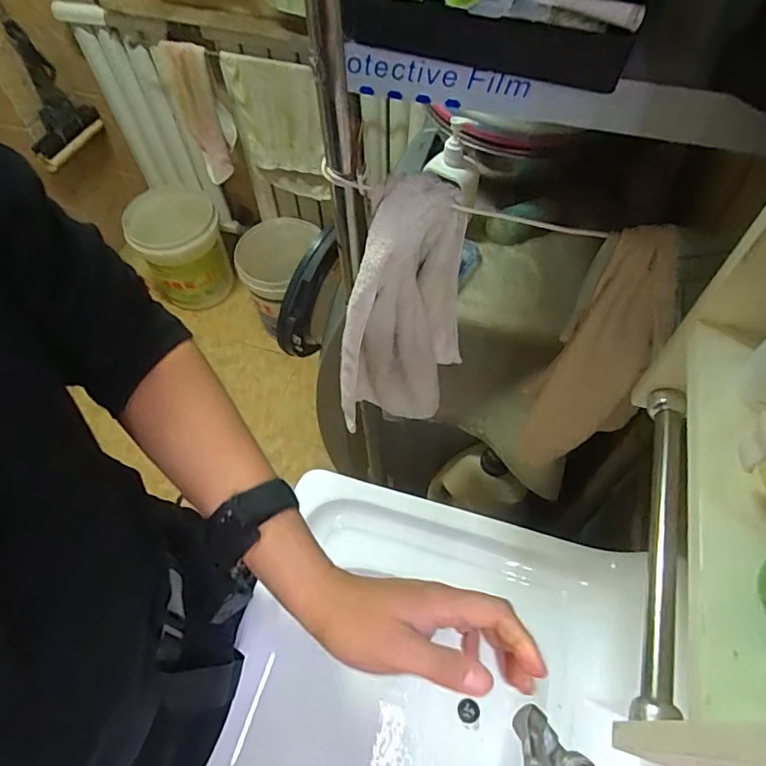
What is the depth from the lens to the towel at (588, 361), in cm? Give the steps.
Edge pixels: (674, 227), (537, 468)
Physical size across the view ≈ 30.8 cm
Size in the image = √((674 - 537)² + (468 - 227)²) = 277 px
Focal length ≈ 520 px
Depth = focal length · physical size / size in the image = 520 · 30.8 / 277 = 57.8 cm
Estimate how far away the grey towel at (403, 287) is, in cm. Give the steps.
Edge pixels: (409, 174), (399, 417)
Physical size across the view ≈ 29.1 cm
Size in the image = √((409 - 399)² + (417 - 174)²) = 243 px
Depth = focal length · physical size / size in the image = 520 · 29.1 / 243 = 62.3 cm
